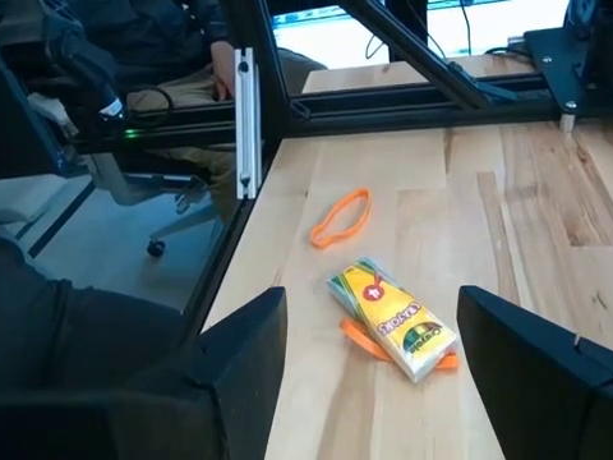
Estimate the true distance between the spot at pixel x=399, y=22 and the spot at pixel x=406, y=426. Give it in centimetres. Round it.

36 centimetres.

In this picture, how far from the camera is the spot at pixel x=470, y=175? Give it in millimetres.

376 millimetres.

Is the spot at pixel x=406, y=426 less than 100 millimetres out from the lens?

No.

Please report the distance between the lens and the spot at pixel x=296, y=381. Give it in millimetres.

268 millimetres.

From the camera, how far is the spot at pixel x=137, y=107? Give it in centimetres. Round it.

59 centimetres.

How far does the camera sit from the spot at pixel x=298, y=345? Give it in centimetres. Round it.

29 centimetres.

